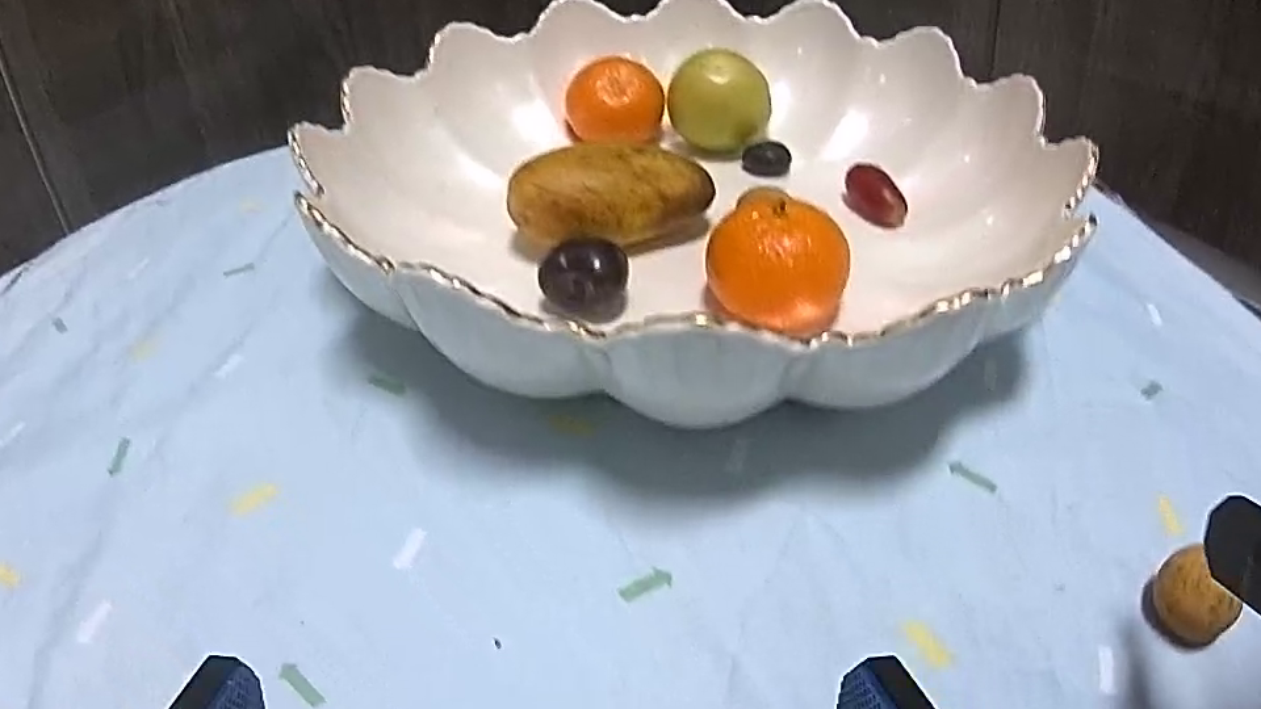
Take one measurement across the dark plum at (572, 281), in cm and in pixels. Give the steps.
Actual size ~ 2.9 cm
Edge pixels: (539, 281), (627, 281)
Apparent size = 627 - 539 = 88 px
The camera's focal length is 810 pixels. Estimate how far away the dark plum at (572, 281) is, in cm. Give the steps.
Distance = focal length * actual size / apparent size = 810 * 2.9 / 88 = 26.7 cm
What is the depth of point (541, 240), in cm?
28.7
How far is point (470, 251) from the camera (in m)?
0.306
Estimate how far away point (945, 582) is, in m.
0.190
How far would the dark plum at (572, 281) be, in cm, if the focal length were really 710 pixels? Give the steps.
Distance = focal length * actual size / apparent size = 710 * 2.9 / 88 = 23.4 cm
